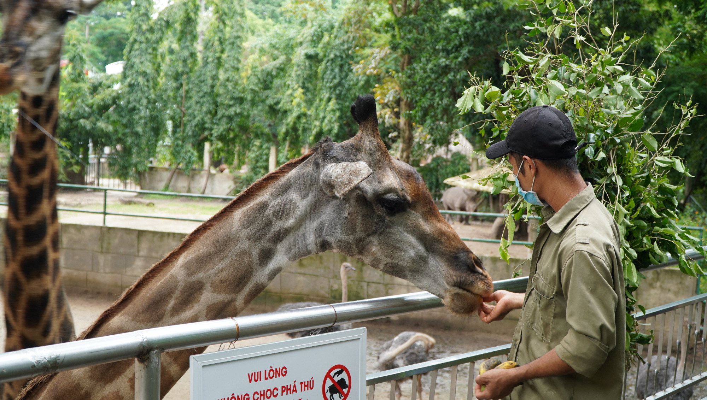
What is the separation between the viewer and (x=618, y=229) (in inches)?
77.9

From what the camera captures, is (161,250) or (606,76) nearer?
(606,76)

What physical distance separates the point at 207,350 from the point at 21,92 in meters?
5.02

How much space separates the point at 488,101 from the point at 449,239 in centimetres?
72

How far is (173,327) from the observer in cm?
170

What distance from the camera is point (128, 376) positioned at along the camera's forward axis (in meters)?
2.33

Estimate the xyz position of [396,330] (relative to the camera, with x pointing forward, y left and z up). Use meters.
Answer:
(9.36, -0.73, -2.23)

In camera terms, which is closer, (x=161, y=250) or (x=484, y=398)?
(x=484, y=398)

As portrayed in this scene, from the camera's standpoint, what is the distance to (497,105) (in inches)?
102

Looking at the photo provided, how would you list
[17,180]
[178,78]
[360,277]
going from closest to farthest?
[17,180] < [360,277] < [178,78]

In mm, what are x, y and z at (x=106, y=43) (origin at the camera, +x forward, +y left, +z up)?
(29312, 13224, 8384)

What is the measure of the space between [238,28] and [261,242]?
58.2ft

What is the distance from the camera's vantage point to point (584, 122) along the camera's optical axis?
2355 mm

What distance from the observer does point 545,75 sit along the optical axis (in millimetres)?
2705

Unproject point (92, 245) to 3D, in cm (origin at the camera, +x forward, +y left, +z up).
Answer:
(1056, 504, -88)

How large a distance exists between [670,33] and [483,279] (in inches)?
454

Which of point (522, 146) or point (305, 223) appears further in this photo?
point (305, 223)

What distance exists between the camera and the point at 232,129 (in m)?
19.8

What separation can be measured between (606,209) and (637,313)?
55.5 inches

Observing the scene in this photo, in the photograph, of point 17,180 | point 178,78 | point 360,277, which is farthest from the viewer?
point 178,78

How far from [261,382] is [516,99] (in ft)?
5.48

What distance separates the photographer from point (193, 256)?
8.54 feet

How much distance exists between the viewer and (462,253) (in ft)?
8.41
